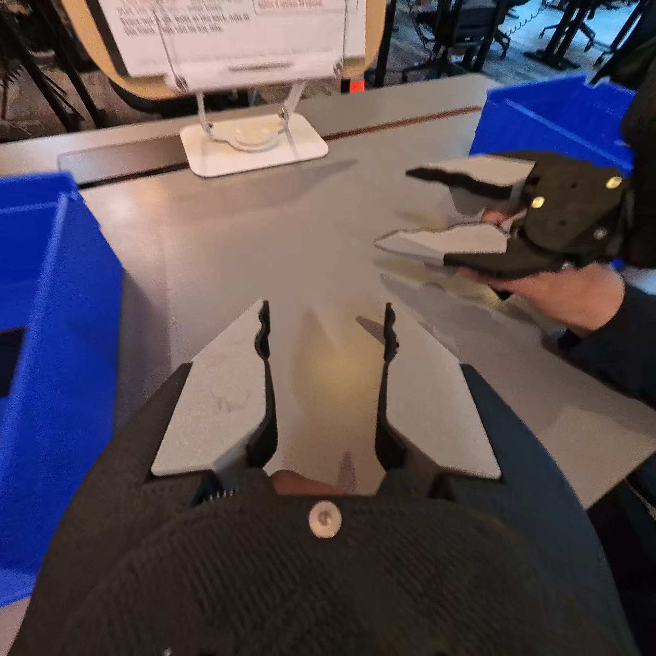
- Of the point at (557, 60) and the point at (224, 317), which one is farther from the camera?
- the point at (557, 60)
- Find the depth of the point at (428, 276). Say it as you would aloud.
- thirty-three centimetres
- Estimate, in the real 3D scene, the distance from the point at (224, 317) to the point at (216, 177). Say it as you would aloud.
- twenty-six centimetres
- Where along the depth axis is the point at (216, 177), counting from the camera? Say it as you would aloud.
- forty-two centimetres
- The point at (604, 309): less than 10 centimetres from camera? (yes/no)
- no
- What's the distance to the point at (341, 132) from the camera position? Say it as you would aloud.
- fifty-one centimetres
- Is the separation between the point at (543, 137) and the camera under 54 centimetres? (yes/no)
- yes
